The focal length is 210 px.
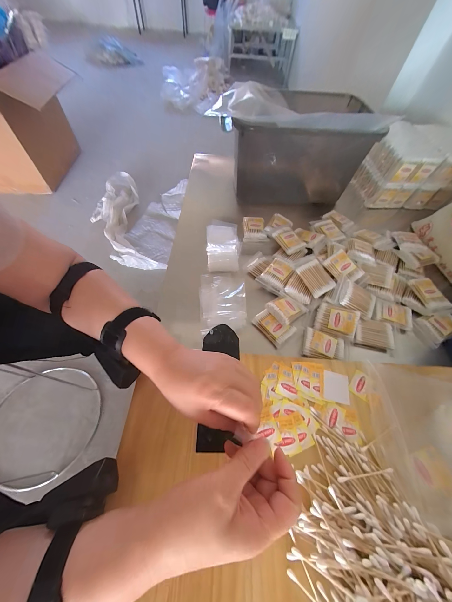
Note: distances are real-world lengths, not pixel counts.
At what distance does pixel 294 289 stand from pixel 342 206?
498 mm

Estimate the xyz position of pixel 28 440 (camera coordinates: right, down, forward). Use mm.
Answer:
(-622, 439, 668)

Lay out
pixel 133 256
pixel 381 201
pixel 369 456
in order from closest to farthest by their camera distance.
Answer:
pixel 369 456, pixel 381 201, pixel 133 256

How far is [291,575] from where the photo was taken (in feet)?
0.722

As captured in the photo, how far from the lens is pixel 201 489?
17.7 centimetres

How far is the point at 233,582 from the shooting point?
0.716 feet

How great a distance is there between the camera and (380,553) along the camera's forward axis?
0.207 meters

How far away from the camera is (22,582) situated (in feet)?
0.547

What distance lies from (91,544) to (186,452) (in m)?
0.117

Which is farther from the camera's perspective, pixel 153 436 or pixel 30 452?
pixel 30 452

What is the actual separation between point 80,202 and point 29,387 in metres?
1.078

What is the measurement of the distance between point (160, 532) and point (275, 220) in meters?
0.594

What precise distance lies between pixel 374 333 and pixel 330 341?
9.3cm

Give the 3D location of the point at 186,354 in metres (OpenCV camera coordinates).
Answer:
(-0.047, 0.064, 0.256)

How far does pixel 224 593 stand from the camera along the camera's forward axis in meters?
0.214

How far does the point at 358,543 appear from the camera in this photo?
8.53 inches

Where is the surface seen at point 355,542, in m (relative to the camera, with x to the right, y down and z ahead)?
(0.133, 0.248, 0.218)

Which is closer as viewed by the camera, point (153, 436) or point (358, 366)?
point (153, 436)

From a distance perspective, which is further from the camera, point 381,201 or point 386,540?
point 381,201

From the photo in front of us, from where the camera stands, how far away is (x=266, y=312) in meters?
0.429

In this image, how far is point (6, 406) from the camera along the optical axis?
28.31 inches

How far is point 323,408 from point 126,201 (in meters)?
1.395

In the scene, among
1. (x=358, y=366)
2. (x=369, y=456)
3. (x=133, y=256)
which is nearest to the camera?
(x=369, y=456)
